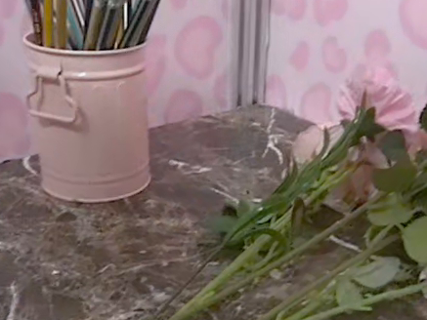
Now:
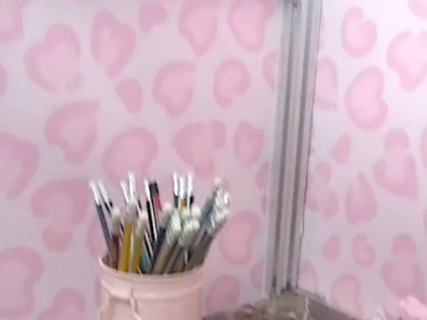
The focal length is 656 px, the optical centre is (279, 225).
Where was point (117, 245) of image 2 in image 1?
[39, 13]
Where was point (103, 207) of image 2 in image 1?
out of view
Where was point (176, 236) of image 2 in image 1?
out of view
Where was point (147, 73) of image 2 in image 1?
out of view
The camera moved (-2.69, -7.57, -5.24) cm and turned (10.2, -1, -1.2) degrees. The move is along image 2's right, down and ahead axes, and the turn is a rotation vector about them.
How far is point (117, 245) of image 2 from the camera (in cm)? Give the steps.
Same point in image 1: (39, 13)
Lens distortion: small, but non-square pixels can throw off triangulation
Depth by eye ~ 54.4 cm
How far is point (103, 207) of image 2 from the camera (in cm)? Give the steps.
Same point in image 1: out of view, so can't triangulate
Depth by eye ~ 56.9 cm
